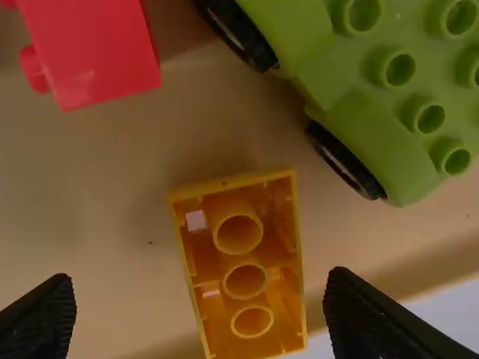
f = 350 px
> If the camera pans left, will the red block located at (87, 20) drift toward the middle of the frame?
yes
> To list the orange block located at (245, 278) ahead of the red block located at (87, 20) when naming things across the image from one edge to the other, which edge, right or left, do you begin at?
right
> If I tell someone to run a cable straight from the camera to one object, which needs more cable, the red block located at (87, 20) or the orange block located at (245, 278)?
the orange block
